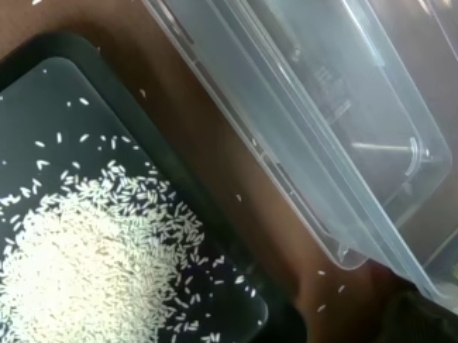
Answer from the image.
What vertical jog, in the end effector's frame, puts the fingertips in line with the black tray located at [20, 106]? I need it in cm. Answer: Down 2.4cm.
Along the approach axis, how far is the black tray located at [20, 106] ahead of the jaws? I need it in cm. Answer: 19.5cm.
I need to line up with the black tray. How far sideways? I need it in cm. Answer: Left 10.1cm.
